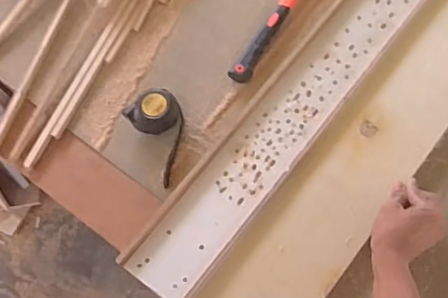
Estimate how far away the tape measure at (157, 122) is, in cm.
70.2
